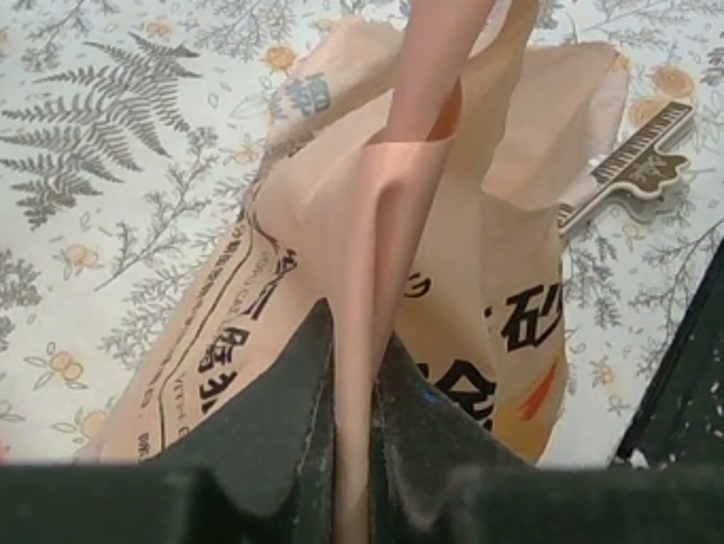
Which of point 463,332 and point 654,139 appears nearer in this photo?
point 463,332

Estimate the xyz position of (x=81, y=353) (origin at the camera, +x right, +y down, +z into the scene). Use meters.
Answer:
(-0.130, 0.038, 0.387)

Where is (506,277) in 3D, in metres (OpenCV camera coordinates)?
(0.034, 0.001, 0.194)

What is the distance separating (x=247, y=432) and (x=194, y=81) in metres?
0.435

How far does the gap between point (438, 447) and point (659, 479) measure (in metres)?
0.053

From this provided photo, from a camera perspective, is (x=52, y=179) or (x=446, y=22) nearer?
(x=446, y=22)

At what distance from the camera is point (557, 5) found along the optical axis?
57.4 cm

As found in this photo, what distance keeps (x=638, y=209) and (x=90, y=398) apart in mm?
308

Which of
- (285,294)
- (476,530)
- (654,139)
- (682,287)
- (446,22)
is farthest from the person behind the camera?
(654,139)

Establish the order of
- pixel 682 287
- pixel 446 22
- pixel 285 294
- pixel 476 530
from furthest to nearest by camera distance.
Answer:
1. pixel 682 287
2. pixel 285 294
3. pixel 446 22
4. pixel 476 530

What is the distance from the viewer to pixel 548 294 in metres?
0.215

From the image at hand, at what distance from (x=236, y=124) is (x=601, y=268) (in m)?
0.220

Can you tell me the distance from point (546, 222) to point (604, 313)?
0.782ft

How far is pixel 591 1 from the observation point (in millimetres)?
579

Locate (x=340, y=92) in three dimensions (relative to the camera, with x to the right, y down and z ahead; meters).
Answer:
(-0.006, -0.048, 0.220)

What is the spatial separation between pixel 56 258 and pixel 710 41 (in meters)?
0.448

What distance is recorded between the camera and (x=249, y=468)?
8.0cm

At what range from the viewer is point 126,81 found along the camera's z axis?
19.29 inches

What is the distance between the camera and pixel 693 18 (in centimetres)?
58.1

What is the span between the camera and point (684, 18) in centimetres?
58.0

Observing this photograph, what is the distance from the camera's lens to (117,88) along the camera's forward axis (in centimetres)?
48.7

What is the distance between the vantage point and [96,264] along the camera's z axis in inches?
16.34

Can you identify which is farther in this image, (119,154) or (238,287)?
(119,154)
